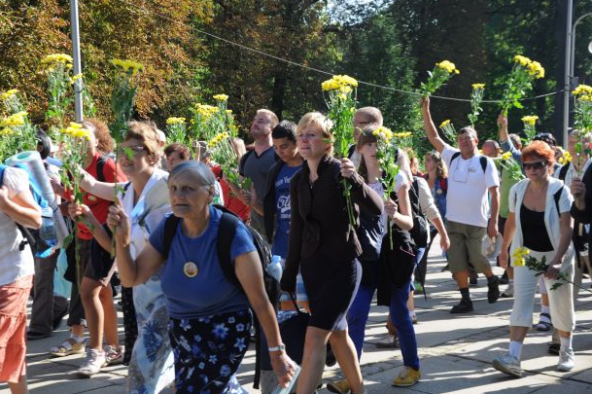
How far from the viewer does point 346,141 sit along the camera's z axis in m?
5.00

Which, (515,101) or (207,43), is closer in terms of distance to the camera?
(515,101)

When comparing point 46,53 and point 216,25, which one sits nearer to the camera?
point 46,53

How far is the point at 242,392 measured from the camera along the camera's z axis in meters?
4.04

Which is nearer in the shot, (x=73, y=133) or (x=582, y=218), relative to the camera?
(x=73, y=133)

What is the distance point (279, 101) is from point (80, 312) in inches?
1166

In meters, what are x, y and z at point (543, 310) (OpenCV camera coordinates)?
(2.56, 1.17, 8.24)

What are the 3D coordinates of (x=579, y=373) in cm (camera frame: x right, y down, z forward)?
(228, 141, 641)

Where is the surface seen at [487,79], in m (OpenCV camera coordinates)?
(9.52, -5.85, 39.72)

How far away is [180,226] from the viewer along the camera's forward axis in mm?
4088

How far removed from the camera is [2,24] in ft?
59.8

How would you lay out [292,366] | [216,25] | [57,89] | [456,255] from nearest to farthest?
[292,366] < [57,89] < [456,255] < [216,25]

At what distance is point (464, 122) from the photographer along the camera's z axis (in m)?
38.5

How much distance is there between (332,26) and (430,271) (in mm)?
28986

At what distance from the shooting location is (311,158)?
5064 millimetres

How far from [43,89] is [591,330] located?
48.3ft

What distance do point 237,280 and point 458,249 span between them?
5.83 m

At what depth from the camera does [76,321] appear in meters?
7.40

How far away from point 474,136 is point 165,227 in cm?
604

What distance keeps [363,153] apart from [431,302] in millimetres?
4368

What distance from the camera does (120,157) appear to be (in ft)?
16.7

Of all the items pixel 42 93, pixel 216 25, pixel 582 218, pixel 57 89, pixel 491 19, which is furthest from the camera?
pixel 491 19

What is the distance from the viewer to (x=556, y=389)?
19.6 ft
